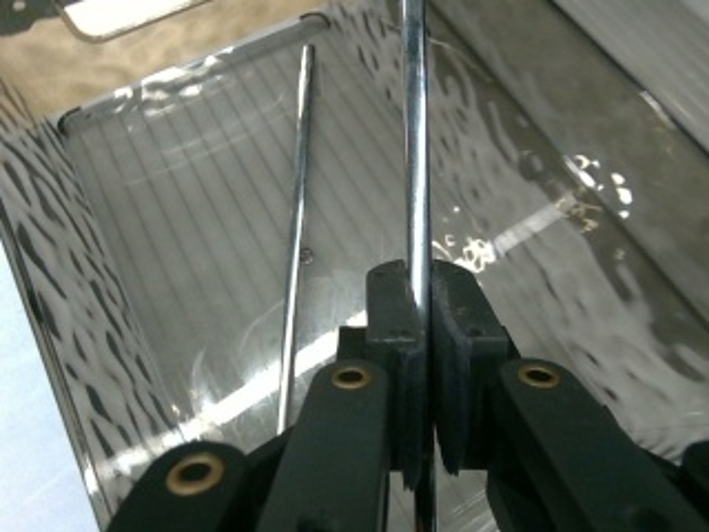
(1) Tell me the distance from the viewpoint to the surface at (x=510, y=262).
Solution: Approximately 210 mm.
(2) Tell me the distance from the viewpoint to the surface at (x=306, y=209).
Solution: Approximately 220 mm.
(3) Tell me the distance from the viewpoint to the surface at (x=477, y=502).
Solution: Approximately 175 mm.
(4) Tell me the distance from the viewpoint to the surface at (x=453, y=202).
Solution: Approximately 220 mm.
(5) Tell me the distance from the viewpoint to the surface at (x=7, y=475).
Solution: Approximately 182 mm.
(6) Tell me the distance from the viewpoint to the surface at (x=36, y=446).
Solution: Approximately 185 mm.
